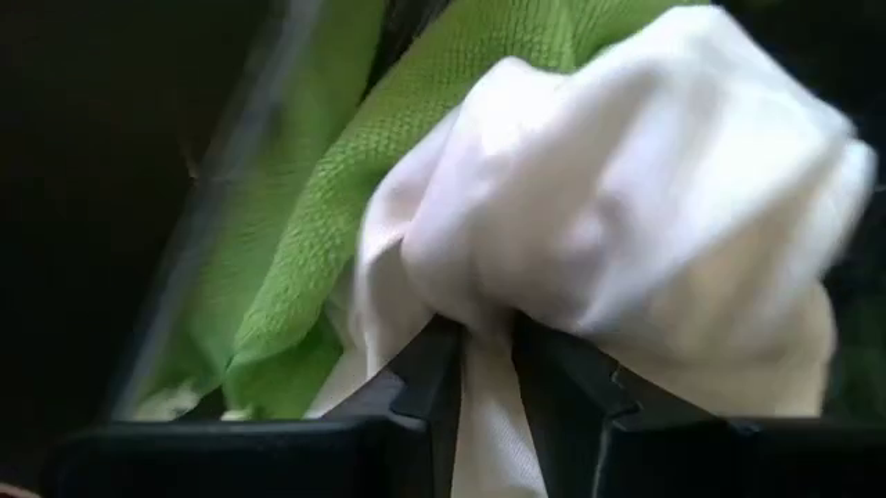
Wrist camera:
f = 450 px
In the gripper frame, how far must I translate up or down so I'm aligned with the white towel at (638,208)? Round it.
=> 3 cm up.
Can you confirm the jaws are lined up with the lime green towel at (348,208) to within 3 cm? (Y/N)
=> N.
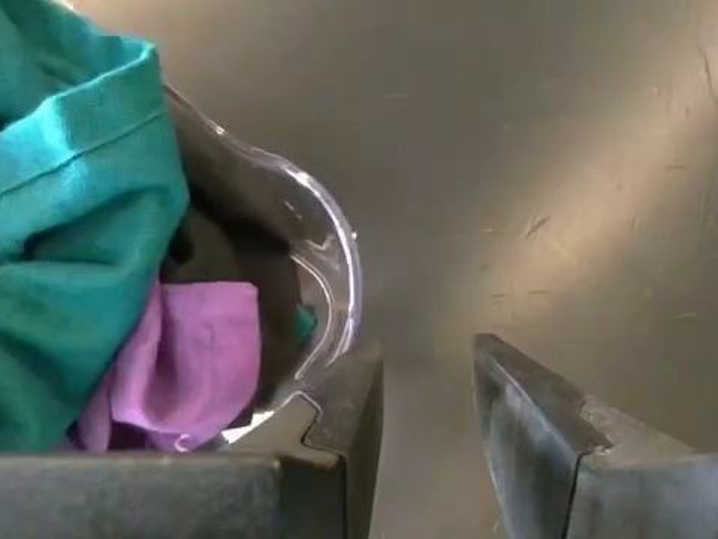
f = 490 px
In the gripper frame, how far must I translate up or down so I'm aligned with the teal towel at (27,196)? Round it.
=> 3 cm up.
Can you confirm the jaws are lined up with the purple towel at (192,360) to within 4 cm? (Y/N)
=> N.
